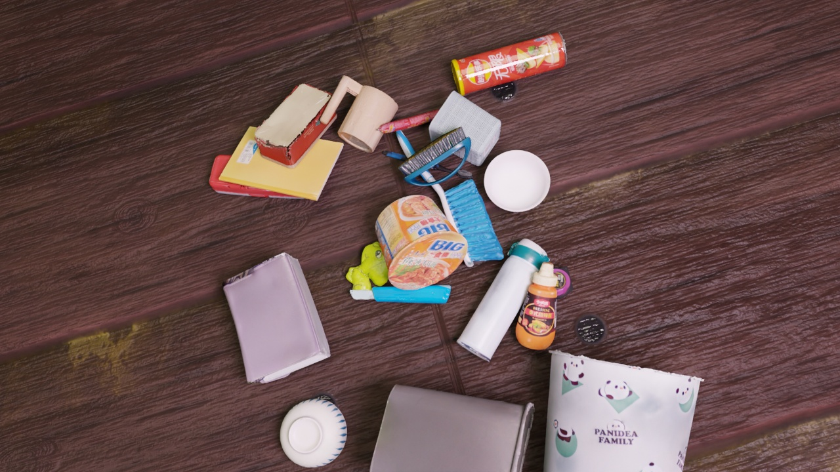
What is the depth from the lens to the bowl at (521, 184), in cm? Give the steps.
Edge pixels: (483, 181), (550, 181)
Real size across the view ≈ 12.4 cm
Size in the image = 550 − 483 = 67 px
Focal length ≈ 600 px
Depth = focal length × real size / size in the image = 600 × 12.4 / 67 = 111.0 cm
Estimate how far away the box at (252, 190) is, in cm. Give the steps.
Edge pixels: (218, 155), (290, 198)
Real size across the view ≈ 16.8 cm
Size in the image = √((290 − 218)² + (198 − 155)²) = 84 px
Depth = focal length × real size / size in the image = 600 × 16.8 / 84 = 120.0 cm
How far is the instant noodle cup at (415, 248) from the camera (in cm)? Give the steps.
Edge pixels: (410, 195), (433, 284)
Real size across the view ≈ 16.4 cm
Size in the image = √((433 − 410)² + (284 − 195)²) = 92 px
Depth = focal length × real size / size in the image = 600 × 16.4 / 92 = 107.0 cm
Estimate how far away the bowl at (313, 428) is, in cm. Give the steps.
Edge pixels: (314, 398), (314, 467)
Real size across the view ≈ 12.1 cm
Size in the image = 467 − 398 = 69 px
Depth = focal length × real size / size in the image = 600 × 12.1 / 69 = 105.2 cm
